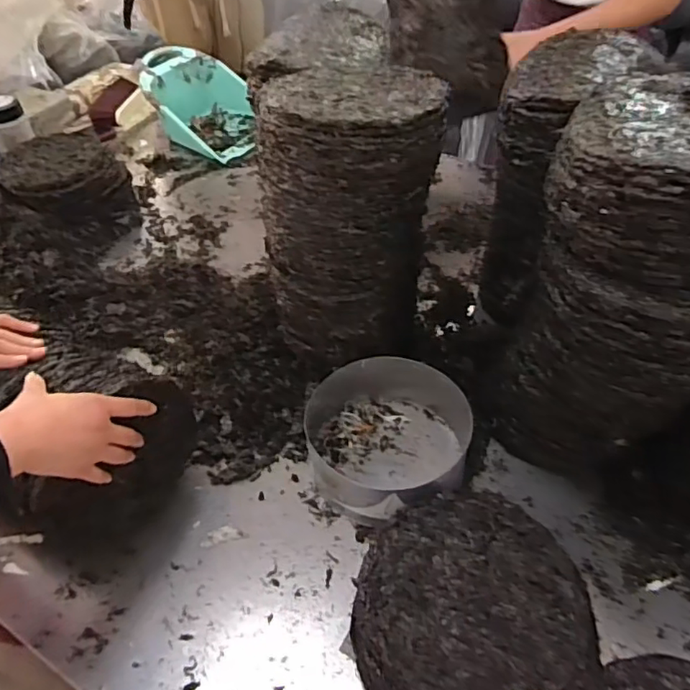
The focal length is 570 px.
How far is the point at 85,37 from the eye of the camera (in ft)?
5.107

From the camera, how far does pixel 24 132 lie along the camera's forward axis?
123.7cm

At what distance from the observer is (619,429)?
62.4 cm

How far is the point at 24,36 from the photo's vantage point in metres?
1.403

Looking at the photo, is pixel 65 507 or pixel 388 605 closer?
pixel 388 605

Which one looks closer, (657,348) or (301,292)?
(657,348)

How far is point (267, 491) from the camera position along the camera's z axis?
0.738 m

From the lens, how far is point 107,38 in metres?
1.630

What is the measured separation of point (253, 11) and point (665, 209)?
2.031 metres

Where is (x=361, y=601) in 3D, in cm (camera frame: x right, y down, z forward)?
(1.6, 25.4, 56.9)

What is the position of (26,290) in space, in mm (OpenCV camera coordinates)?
(-547, -94, 983)

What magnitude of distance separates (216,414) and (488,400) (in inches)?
15.05

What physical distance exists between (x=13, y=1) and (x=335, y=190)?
4.296 feet

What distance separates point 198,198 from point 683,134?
97.3 centimetres

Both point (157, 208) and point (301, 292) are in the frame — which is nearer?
point (301, 292)

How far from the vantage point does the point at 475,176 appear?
1235mm

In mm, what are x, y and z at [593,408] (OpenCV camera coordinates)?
(266, 68, 613)

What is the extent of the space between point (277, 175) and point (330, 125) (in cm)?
10.1

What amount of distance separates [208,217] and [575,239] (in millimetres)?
827

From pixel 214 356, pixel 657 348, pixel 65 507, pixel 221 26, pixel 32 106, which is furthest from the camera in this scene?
pixel 221 26

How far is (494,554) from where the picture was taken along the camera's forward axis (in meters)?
0.563

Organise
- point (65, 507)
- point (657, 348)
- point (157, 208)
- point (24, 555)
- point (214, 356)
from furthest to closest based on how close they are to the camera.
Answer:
point (157, 208) > point (214, 356) > point (24, 555) > point (65, 507) > point (657, 348)

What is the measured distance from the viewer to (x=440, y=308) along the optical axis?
0.961m
